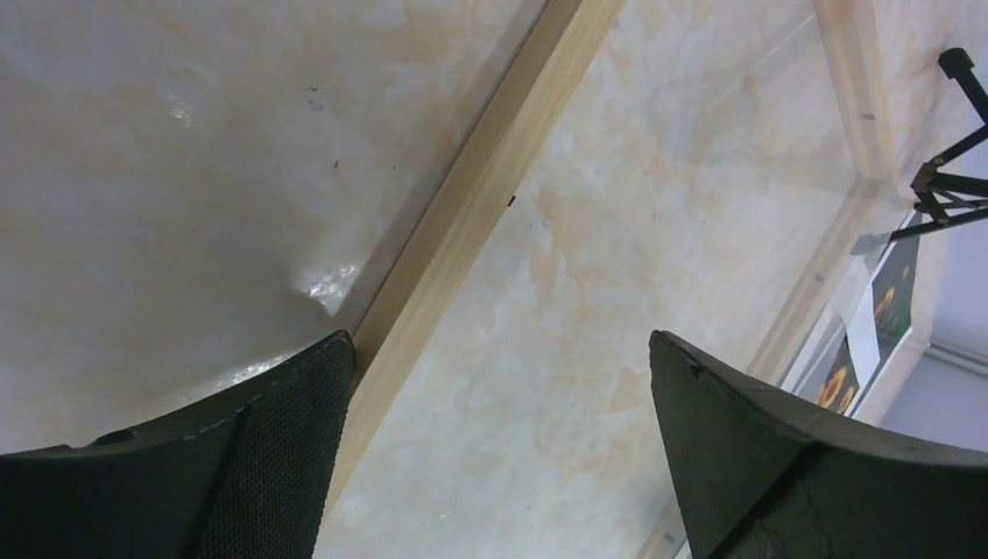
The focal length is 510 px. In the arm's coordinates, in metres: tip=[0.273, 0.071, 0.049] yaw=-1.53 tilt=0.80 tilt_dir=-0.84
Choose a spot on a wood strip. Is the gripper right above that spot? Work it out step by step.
Wood strip: at (420, 288)
Going straight down, the gripper lands at: (448, 310)
Error right in the picture: about -0.012 m
Error up in the picture: about 0.012 m
Picture right, in the arm's axes = (cos(yaw), sin(yaw)) = (cos(-1.53), sin(-1.53)) = (0.041, -0.999)
Picture up, in the arm's axes = (-sin(yaw), cos(yaw)) = (0.999, 0.041)
Move = error right * picture right + error up * picture up = -0.012 * (0.041, -0.999) + 0.012 * (0.999, 0.041) = (0.011, 0.012) m
Target = tip + move = (0.273, 0.071) + (0.011, 0.012) = (0.284, 0.083) m
Distance to move = sqrt(0.011^2 + 0.012^2) = 0.016 m
Lined up (within 0.02 m)? 0.016 < 0.02, so yes
